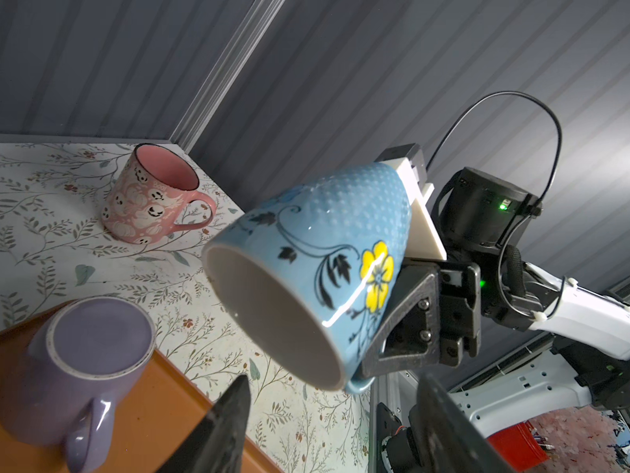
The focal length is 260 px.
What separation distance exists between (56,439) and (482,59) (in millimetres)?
807

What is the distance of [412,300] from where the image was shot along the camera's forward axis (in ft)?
0.54

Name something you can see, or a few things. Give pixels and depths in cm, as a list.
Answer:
- purple mug [77,360]: 21.1 cm
- yellow flower [378,275]: 10.6 cm
- pink mug [151,196]: 37.3 cm

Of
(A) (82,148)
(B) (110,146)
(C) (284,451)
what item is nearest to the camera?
(C) (284,451)

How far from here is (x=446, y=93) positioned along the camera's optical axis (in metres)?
0.56

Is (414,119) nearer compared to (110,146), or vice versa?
(110,146)

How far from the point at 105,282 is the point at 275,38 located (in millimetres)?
570

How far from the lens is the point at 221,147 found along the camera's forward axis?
2.360 feet

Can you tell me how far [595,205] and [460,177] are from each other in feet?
1.93

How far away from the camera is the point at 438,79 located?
0.56 meters

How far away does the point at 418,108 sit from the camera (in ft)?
1.91

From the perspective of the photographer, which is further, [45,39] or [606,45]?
[606,45]

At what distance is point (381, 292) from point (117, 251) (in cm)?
41.6

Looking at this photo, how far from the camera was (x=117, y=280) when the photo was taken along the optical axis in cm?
36.7

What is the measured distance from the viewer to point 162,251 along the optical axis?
0.45 meters

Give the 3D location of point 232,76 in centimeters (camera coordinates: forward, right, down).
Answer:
(65.2, -19.4, -35.8)

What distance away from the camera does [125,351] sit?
237 millimetres

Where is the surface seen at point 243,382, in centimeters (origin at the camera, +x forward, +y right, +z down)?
(9.1, -2.3, 4.6)
